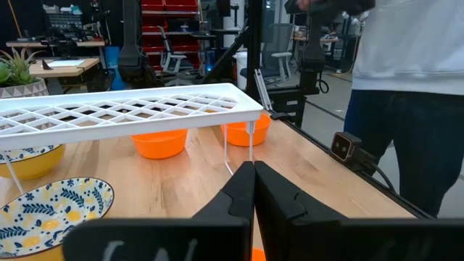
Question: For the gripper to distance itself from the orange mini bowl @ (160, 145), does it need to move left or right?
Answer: right

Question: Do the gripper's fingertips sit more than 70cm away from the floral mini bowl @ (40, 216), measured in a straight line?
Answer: no

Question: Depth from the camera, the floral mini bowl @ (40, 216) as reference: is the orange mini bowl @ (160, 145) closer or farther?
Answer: farther

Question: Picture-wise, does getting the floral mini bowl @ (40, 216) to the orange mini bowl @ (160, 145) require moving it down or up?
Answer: up

